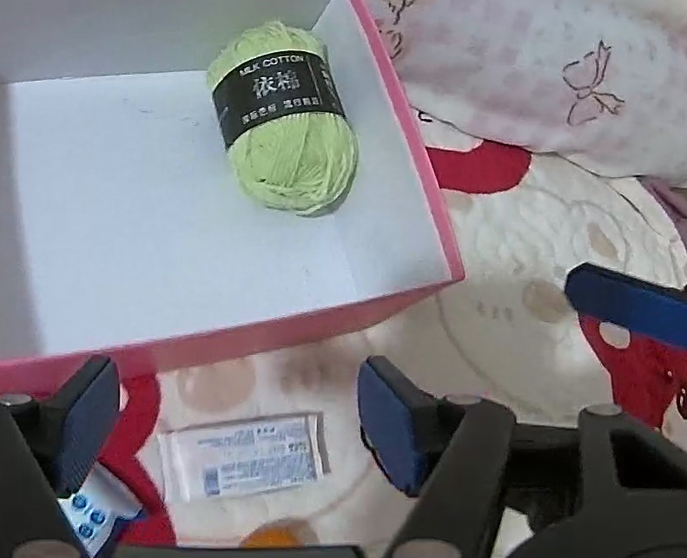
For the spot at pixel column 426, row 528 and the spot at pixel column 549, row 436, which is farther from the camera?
The spot at pixel column 549, row 436 is further.
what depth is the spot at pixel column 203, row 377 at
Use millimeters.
Estimated at 367 millimetres.
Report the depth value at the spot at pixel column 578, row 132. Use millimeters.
That's 512 millimetres.
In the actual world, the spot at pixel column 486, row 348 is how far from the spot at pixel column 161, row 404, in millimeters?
Best guess: 228 millimetres.
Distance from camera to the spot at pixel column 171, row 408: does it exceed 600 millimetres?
No.
